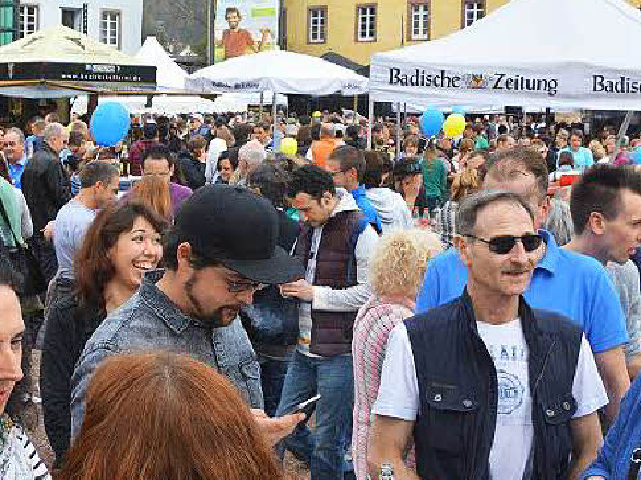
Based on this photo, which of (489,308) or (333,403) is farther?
(333,403)

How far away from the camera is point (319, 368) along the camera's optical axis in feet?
20.9

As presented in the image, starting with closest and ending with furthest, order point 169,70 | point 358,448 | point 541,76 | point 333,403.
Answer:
1. point 358,448
2. point 333,403
3. point 541,76
4. point 169,70

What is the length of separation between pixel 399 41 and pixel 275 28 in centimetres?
548

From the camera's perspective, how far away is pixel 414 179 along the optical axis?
9681mm

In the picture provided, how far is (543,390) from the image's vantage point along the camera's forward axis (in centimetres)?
361

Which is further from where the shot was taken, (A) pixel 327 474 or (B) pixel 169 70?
(B) pixel 169 70

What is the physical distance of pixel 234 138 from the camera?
16967 mm

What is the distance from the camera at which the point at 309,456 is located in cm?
643

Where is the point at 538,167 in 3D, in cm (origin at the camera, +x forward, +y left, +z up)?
(559, -104, 35)

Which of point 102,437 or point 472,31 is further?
point 472,31

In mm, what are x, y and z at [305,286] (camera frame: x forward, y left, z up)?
(6076, 78, -242)

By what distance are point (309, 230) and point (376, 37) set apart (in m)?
45.2

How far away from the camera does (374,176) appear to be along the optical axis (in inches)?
350

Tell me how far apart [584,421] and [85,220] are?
174 inches

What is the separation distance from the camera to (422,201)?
49.4ft

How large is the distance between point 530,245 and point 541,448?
25.3 inches

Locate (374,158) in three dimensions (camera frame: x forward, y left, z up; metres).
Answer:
(8.88, -0.41, 0.62)

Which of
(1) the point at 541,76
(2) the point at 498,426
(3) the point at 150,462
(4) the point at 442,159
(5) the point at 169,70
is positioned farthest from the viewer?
(5) the point at 169,70

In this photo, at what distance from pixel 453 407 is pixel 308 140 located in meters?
11.3

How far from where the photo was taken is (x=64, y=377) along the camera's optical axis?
472 centimetres

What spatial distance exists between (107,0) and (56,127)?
153 feet

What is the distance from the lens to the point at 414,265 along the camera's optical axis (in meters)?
5.08
